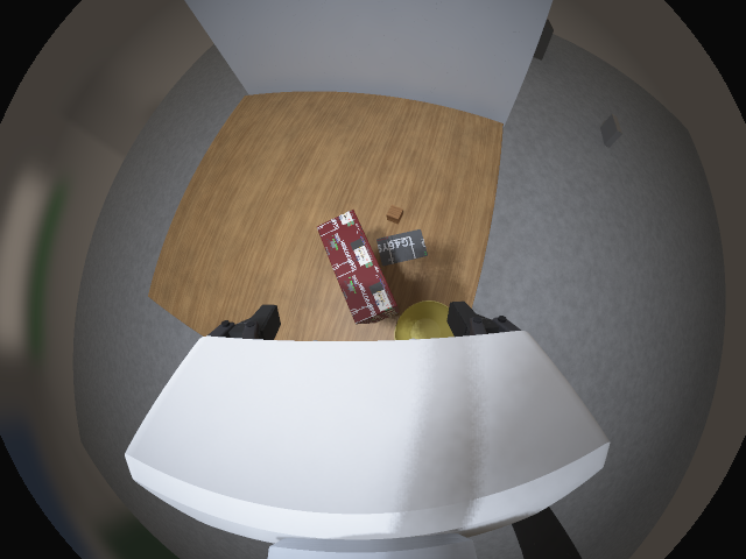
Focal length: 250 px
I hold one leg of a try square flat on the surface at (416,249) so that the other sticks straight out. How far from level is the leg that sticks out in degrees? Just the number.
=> 90
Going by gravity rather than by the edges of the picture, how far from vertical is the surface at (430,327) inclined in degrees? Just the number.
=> 89
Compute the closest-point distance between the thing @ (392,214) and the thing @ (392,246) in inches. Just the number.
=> 0.8
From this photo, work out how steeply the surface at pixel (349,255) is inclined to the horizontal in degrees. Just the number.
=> 0
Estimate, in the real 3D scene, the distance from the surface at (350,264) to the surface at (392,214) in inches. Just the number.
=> 8.5
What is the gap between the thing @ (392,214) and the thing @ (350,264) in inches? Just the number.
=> 2.8
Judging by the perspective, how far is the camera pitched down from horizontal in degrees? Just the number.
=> 78
